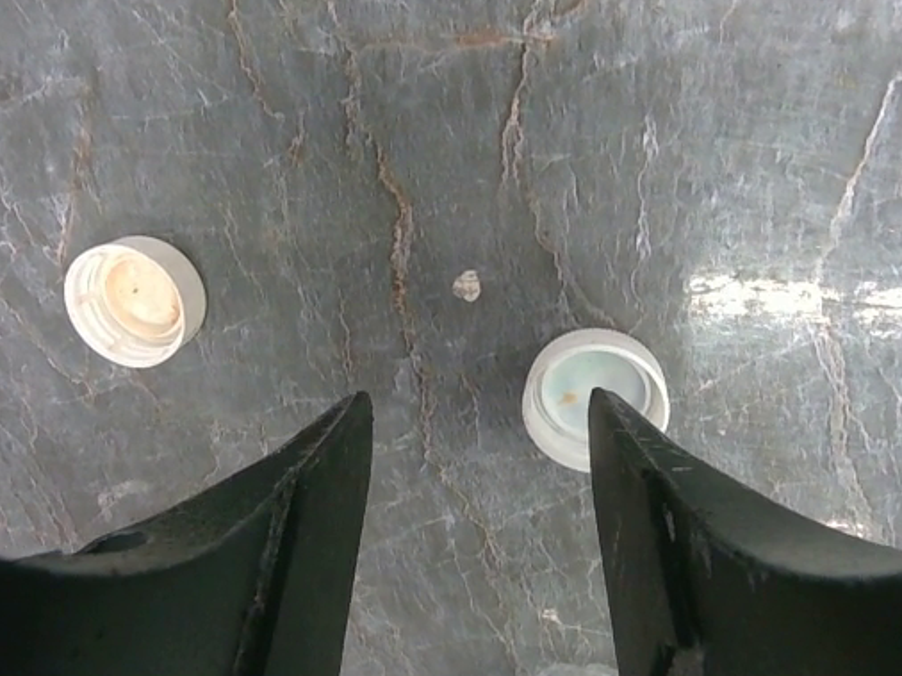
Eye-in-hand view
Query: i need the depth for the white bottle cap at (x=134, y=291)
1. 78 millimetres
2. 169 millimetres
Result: 2
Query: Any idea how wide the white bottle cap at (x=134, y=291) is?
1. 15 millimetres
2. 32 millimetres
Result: 2
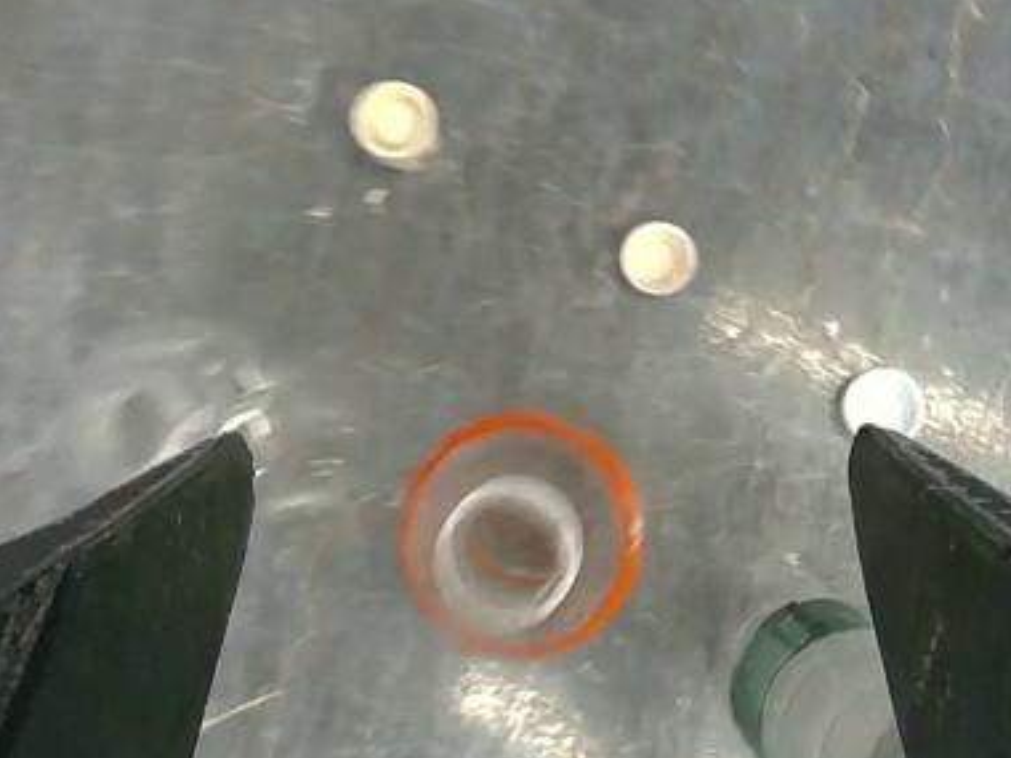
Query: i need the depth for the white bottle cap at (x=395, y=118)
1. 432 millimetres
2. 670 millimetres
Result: 1
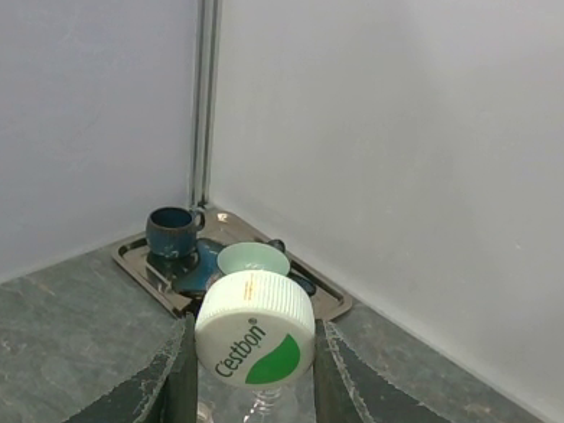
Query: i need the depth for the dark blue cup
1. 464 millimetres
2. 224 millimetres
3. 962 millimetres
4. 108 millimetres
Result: 3
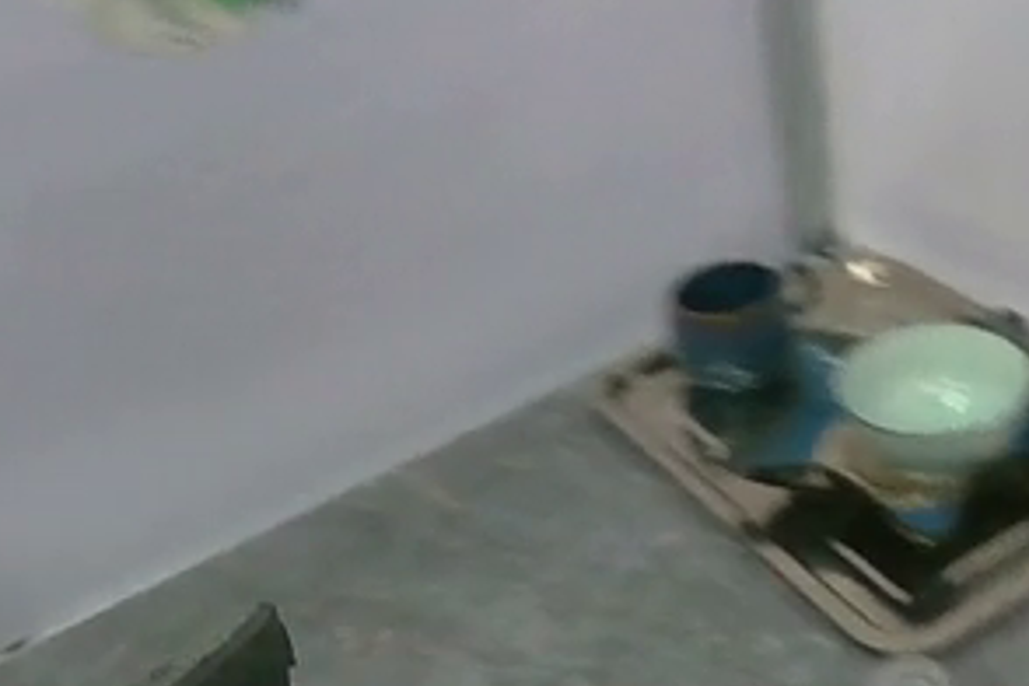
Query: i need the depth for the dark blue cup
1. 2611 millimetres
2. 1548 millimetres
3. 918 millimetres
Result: 3
